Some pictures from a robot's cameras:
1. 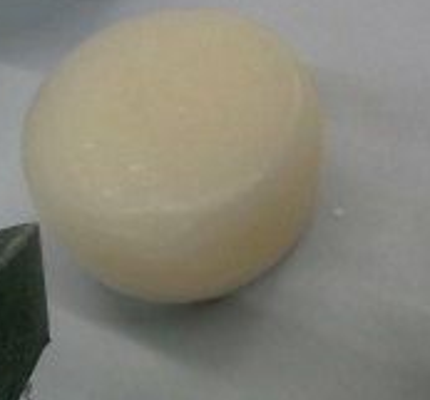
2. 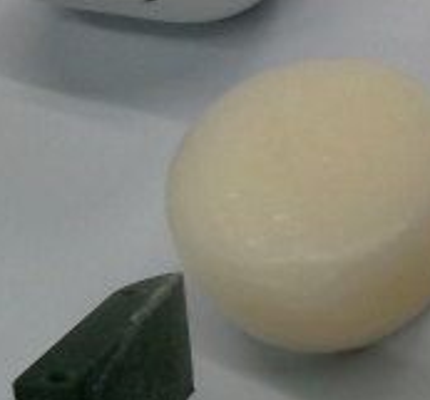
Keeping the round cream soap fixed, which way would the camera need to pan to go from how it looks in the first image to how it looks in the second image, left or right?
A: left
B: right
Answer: A
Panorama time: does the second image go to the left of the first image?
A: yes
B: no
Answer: A
